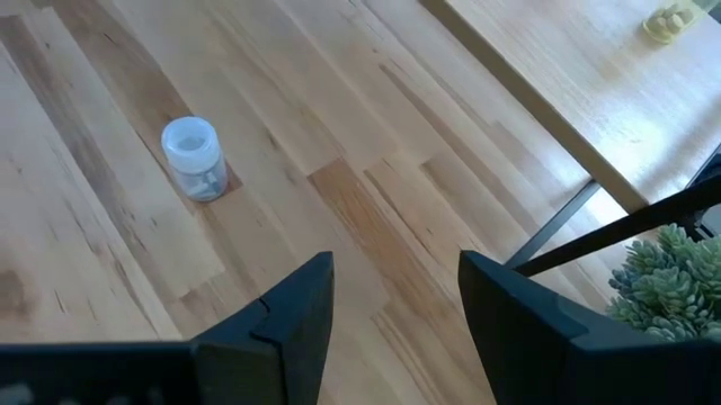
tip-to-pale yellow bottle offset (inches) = right by 6.9 / up by 3.3 / forward by 6.0
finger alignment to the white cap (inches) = left by 4.7 / up by 0.4
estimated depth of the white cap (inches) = 8.8
